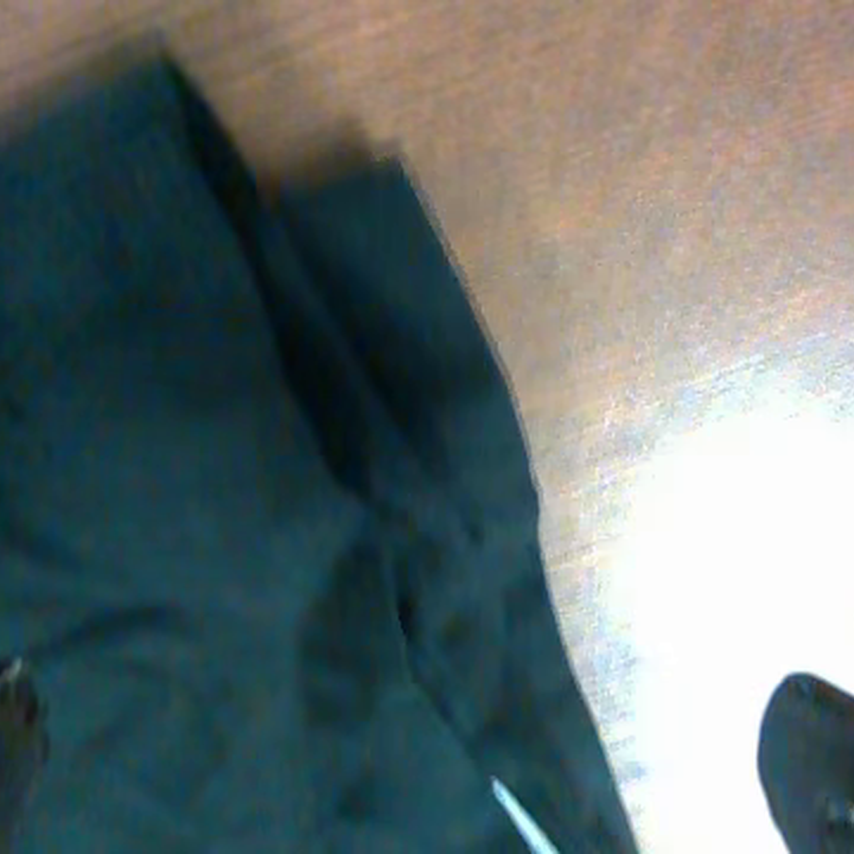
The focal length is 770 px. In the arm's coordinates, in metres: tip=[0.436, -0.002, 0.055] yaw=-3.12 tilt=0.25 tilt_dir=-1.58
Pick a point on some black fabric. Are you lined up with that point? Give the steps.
Black fabric: at (84, 425)
Going straight down, the gripper lands at: (399, 531)
Gap right in the picture ≈ -0.066 m
Gap up in the picture ≈ 0.021 m
Picture right, in the arm's axes = (cos(yaw), sin(yaw)) = (cos(-3.12), sin(-3.12)) = (-1.000, -0.022)
Picture up, in the arm's axes = (-sin(yaw), cos(yaw)) = (0.022, -1.000)
Move = gap right × picture right + gap up × picture up = -0.066 × (-1.000, -0.022) + 0.021 × (0.022, -1.000) = (0.066, -0.020) m
Target = tip + move = (0.436, -0.002) + (0.066, -0.020) = (0.502, -0.022) m
Distance to move = √(0.066² + (-0.020)²) = 0.069 m
Lined up (within 0.02 m)? 0.069 ≥ 0.02, so no
